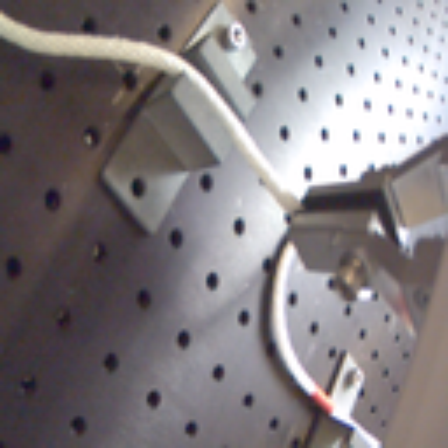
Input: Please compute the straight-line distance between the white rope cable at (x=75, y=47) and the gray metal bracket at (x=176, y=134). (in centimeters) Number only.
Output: 4.8
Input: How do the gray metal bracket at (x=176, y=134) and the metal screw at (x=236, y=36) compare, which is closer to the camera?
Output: gray metal bracket
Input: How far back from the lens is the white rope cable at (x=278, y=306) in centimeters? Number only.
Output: 19.6
